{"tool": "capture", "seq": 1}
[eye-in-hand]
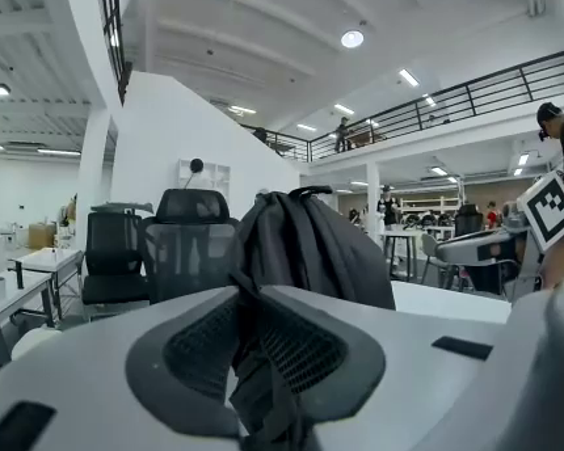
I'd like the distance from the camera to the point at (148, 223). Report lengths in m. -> 0.72
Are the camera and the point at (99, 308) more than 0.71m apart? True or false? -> True
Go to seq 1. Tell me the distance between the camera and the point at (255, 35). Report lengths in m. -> 3.56
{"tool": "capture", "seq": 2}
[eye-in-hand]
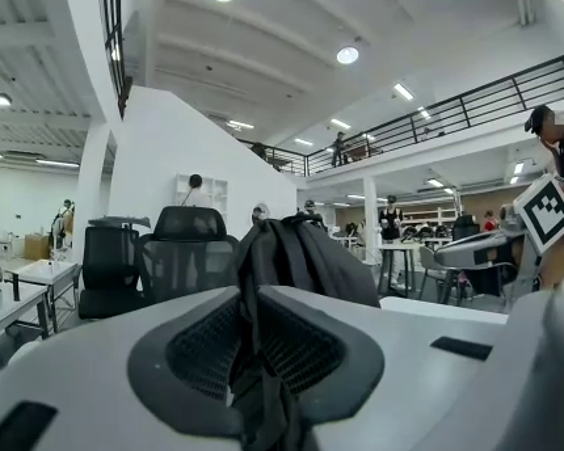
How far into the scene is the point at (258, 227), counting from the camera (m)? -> 0.31
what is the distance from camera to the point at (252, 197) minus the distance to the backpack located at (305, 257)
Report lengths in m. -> 3.58
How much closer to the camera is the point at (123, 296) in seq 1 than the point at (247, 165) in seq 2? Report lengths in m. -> 2.76
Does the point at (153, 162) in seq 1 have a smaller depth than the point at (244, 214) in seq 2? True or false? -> True
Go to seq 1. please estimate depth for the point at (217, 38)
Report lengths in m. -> 3.28
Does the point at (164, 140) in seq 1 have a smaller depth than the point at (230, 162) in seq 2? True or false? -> True
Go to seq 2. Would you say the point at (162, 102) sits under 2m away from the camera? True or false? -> False
